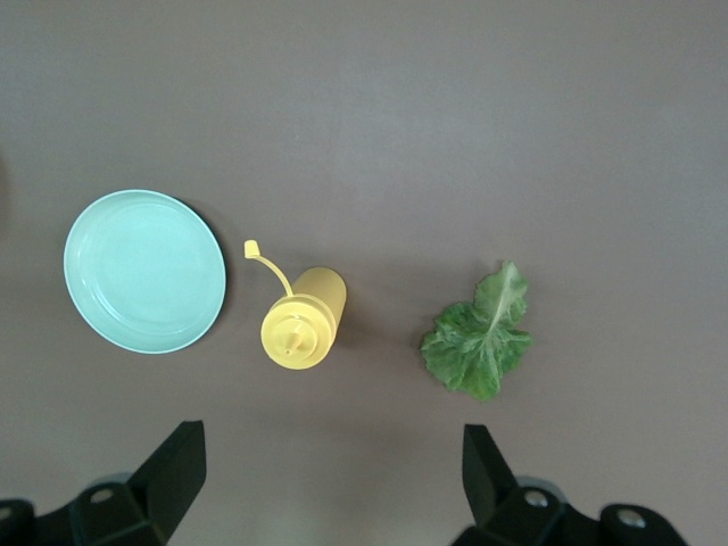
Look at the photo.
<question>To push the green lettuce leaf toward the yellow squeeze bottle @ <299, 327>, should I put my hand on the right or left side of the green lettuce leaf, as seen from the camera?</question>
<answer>right</answer>
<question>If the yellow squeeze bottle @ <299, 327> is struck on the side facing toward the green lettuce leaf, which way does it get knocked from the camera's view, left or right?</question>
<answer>left</answer>
